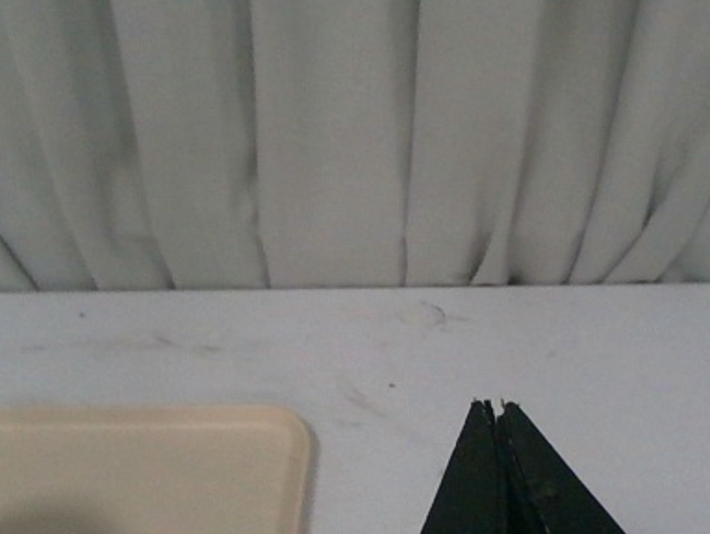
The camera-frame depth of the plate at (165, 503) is 40.8 cm.
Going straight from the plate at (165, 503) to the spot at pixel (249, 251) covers 19.4 cm.
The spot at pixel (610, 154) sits 47.5 cm from the camera.
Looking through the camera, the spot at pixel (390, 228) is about 52.6 cm away.
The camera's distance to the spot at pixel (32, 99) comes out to 44.9 cm.
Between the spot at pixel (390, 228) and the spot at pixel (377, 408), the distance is 13.2 cm.
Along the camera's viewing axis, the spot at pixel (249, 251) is 54.0 cm out.
